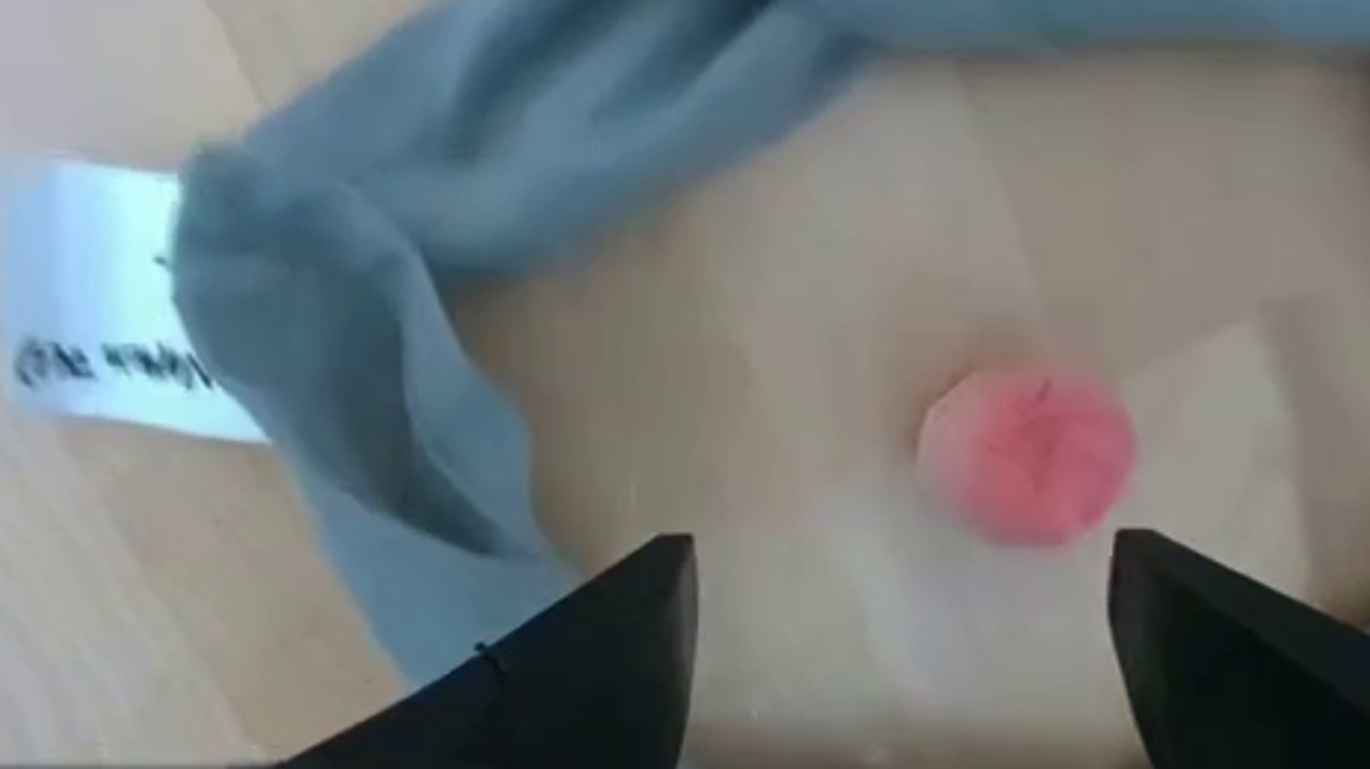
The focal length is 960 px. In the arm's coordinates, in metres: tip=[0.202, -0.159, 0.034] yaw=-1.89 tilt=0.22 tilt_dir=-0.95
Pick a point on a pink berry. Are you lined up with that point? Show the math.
Pink berry: at (1028, 454)
Where the gripper would land: (833, 470)
Error right in the image ~ 0.026 m
Error up in the image ~ 0.005 m
Image right, in the arm's axes = (cos(yaw), sin(yaw)) = (cos(-1.89), sin(-1.89)) = (-0.314, -0.949)
Image up, in the arm's axes = (-sin(yaw), cos(yaw)) = (0.949, -0.314)
Move = error right * image right + error up * image up = 0.026 * (-0.314, -0.949) + 0.005 * (0.949, -0.314) = (-0.003, -0.026) m
Target = tip + move = (0.202, -0.159) + (-0.003, -0.026) = (0.199, -0.185) m
Distance to move = sqrt((-0.003)**2 + (-0.026)**2) = 0.026 m
Lined up (within 0.02 m)? 0.026 >= 0.02, so no
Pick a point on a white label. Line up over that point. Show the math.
White label: at (110, 344)
Where the gripper would land: (833, 470)
Error right in the image ~ -0.104 m
Error up in the image ~ 0.021 m
Image right, in the arm's axes = (cos(yaw), sin(yaw)) = (cos(-1.89), sin(-1.89)) = (-0.314, -0.949)
Image up, in the arm's axes = (-sin(yaw), cos(yaw)) = (0.949, -0.314)
Move = error right * image right + error up * image up = -0.104 * (-0.314, -0.949) + 0.021 * (0.949, -0.314) = (0.053, 0.092) m
Target = tip + move = (0.202, -0.159) + (0.053, 0.092) = (0.255, -0.067) m
Distance to move = sqrt(0.053**2 + 0.092**2) = 0.106 m
Already lined up (within 0.02 m)? 0.106 >= 0.02, so no
